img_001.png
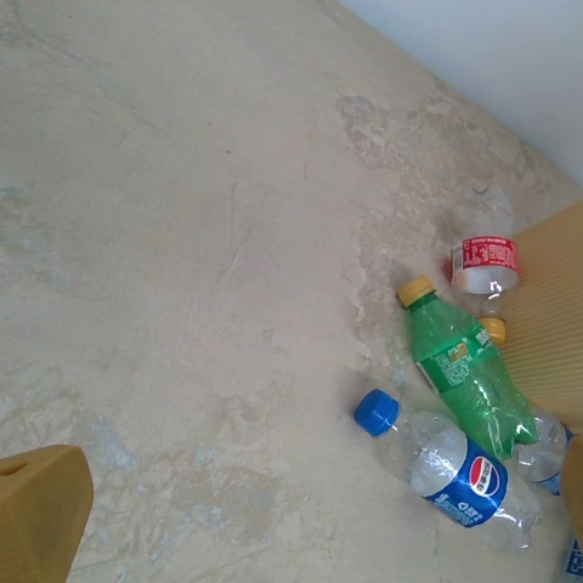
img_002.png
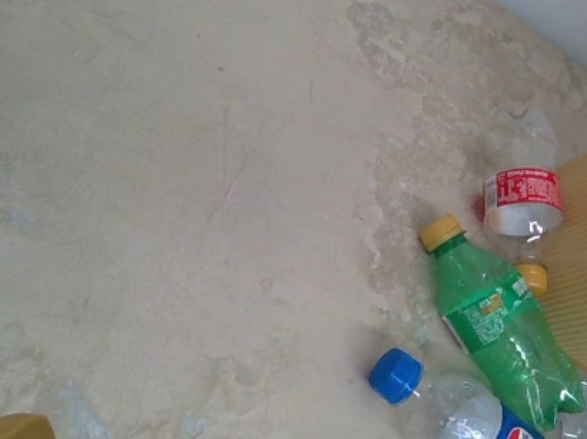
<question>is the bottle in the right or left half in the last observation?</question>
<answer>right</answer>
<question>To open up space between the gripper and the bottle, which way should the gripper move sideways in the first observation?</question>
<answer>left</answer>
